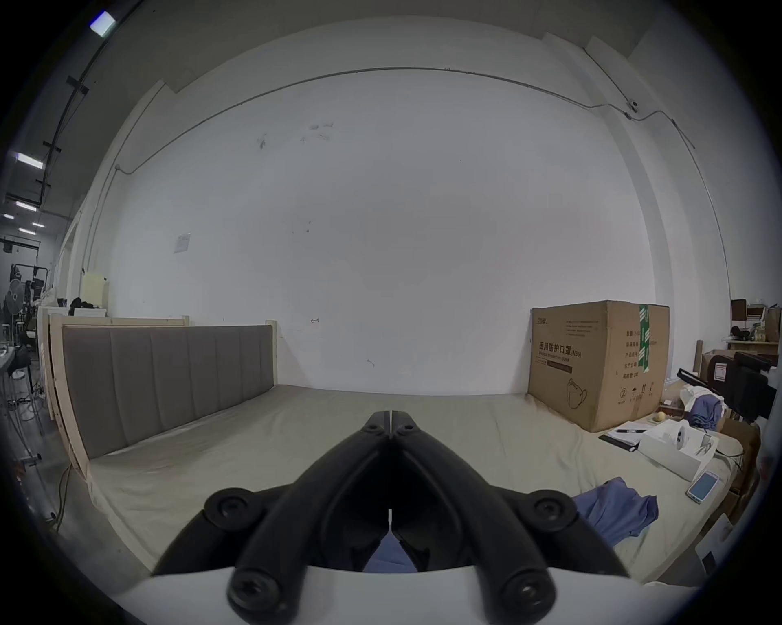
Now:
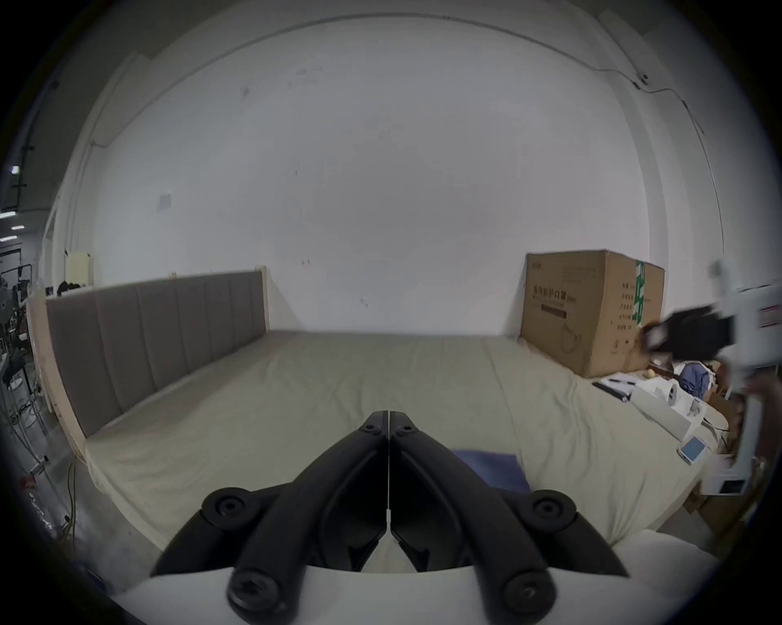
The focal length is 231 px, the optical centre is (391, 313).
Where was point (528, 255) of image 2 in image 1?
[533, 310]
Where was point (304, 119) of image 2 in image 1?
[316, 180]
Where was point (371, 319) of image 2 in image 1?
[377, 379]
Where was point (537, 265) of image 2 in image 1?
[542, 320]
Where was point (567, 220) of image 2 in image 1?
[571, 271]
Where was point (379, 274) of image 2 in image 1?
[386, 335]
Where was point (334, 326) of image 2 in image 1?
[342, 385]
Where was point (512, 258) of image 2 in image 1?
[518, 316]
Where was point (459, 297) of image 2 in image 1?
[465, 357]
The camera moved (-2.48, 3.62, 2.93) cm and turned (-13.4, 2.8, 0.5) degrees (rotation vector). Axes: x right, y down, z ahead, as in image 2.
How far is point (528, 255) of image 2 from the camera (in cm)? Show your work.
In image 1: (533, 310)
Lens distortion: too large to triangulate
Depth by eye ≈ 116.4 cm
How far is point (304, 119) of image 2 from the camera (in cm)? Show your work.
In image 1: (316, 180)
Lens distortion: too large to triangulate
Depth by eye ≈ 103.7 cm
